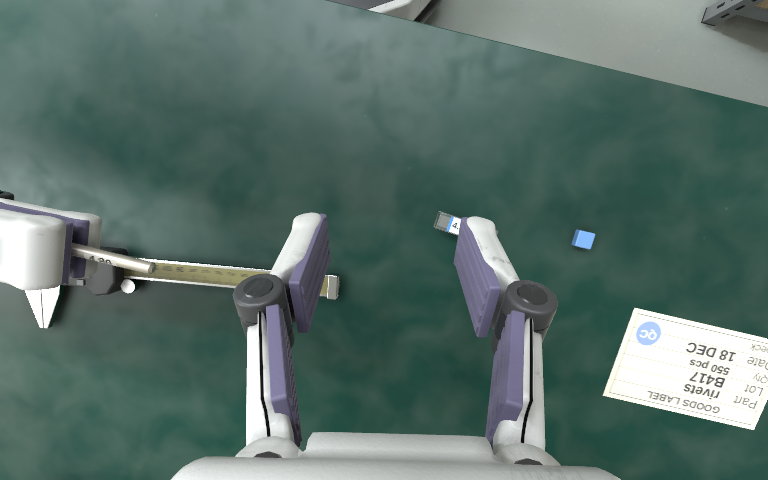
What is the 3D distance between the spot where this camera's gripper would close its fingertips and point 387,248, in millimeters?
118

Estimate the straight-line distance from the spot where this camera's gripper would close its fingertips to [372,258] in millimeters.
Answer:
121

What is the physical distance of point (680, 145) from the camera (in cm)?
23.9

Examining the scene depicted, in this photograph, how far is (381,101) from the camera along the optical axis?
0.783 feet

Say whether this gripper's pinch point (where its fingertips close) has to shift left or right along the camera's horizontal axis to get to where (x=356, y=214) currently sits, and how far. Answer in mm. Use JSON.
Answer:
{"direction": "left", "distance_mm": 25}

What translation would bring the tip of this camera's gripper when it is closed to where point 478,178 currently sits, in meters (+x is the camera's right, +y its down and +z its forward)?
(0.066, -0.052, 0.109)

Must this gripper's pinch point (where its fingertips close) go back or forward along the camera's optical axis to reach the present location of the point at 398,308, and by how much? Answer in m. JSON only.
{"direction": "forward", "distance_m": 0.125}

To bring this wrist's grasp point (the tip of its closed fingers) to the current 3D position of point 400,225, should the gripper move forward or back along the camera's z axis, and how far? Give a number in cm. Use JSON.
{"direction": "forward", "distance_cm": 11.5}

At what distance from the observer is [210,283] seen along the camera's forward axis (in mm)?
255

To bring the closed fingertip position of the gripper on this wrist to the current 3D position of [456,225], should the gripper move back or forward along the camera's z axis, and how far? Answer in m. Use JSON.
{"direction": "forward", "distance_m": 0.102}

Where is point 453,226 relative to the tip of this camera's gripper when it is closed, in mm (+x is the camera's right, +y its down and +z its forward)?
(46, -16, 102)

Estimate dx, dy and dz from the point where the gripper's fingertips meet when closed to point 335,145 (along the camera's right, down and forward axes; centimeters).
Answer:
(-3.9, -7.6, 10.8)

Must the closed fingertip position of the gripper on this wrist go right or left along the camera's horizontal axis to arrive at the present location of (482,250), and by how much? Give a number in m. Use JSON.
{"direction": "right", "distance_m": 0.032}

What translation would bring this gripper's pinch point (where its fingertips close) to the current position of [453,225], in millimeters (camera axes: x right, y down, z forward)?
(46, -17, 102)

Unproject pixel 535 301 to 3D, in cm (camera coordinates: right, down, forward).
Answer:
(4.4, 1.8, 9.6)

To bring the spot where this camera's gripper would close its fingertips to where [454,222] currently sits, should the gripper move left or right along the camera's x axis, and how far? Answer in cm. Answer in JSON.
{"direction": "right", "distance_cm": 4.7}

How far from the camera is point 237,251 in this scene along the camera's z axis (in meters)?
0.257
